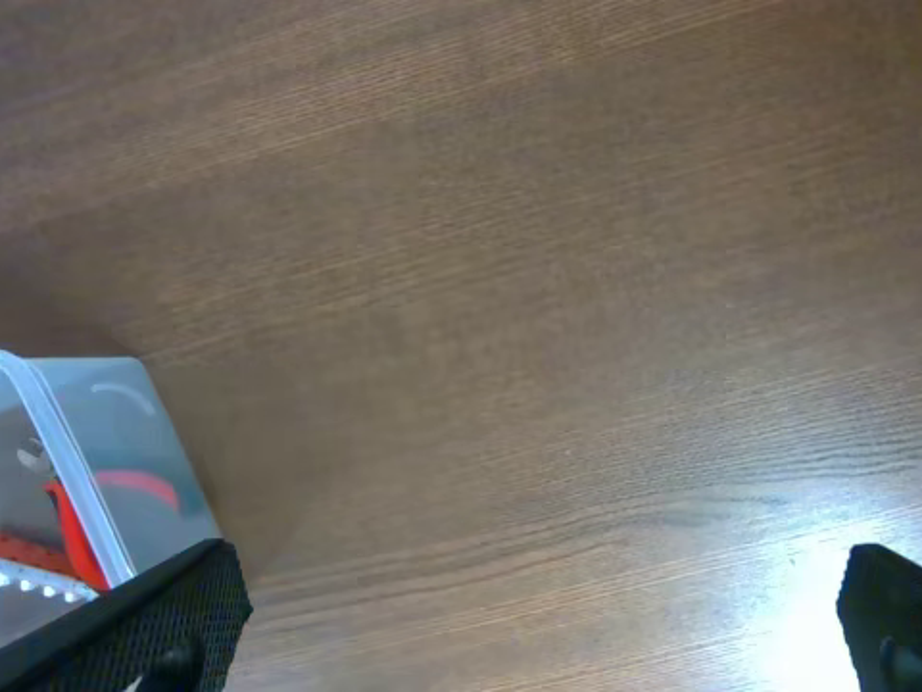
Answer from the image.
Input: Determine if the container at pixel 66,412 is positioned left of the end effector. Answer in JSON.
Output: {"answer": true}
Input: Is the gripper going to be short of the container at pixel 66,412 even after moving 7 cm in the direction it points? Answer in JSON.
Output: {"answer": true}
